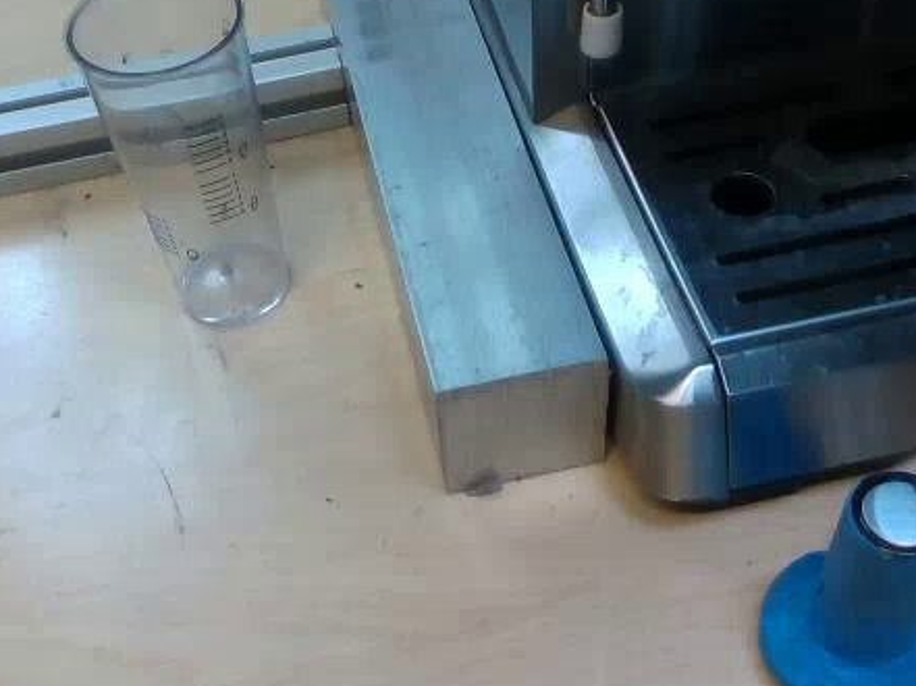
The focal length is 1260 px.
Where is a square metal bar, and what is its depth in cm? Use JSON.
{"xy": [455, 210], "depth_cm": 39.9}
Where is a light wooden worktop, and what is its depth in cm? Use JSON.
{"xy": [144, 564], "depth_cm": 38.6}
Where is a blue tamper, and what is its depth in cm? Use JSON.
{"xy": [867, 610], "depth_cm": 31.0}
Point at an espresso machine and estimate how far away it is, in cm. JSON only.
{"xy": [809, 231], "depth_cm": 37.1}
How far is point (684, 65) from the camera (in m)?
0.417
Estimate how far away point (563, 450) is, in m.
0.383
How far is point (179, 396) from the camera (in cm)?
42.8
